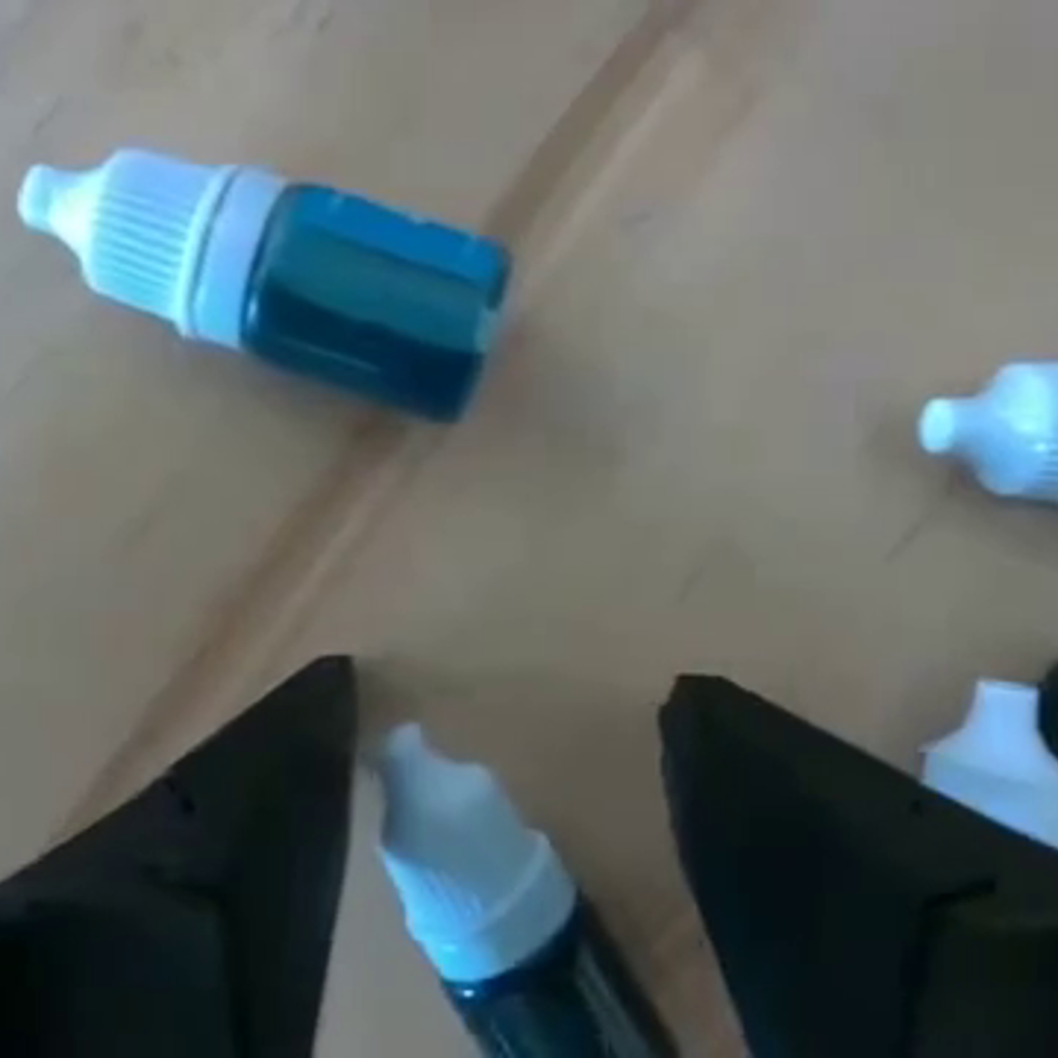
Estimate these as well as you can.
To separate the white cap @ (483, 880) from the teal bottle @ (292, 274) by inserting the gripper between them, on which side of the teal bottle @ (292, 274) does it enter in the image, right or left?
A. right
B. left
=> A
A horizontal scan of the image sees the white cap @ (483, 880) before the teal bottle @ (292, 274). At which edge, left or right, does the scan finish?
A. left
B. right
=> A
If the photo is revealed on screen with a downward wipe, which of the teal bottle @ (292, 274) or the white cap @ (483, 880) shows up first?
A. the white cap
B. the teal bottle
=> B
